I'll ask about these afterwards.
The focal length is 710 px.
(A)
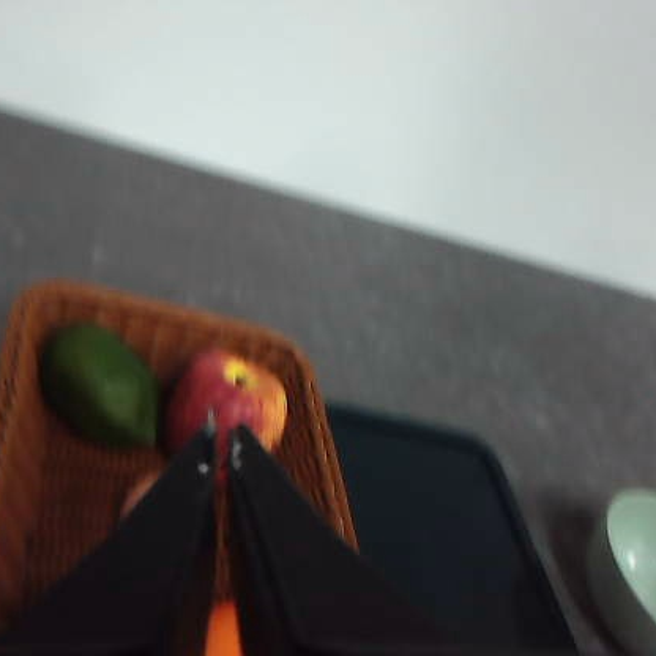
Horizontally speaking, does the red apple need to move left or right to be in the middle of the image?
Right.
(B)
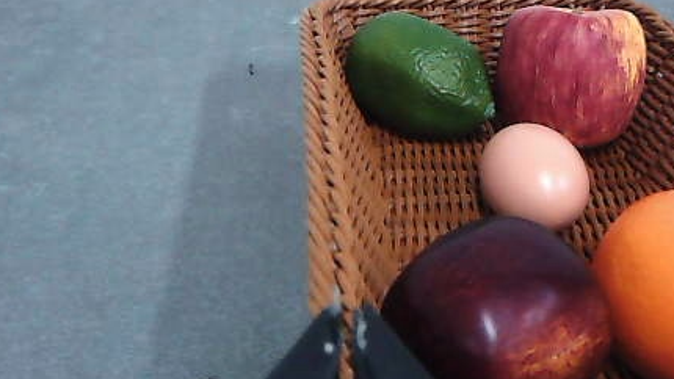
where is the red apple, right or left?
Right.
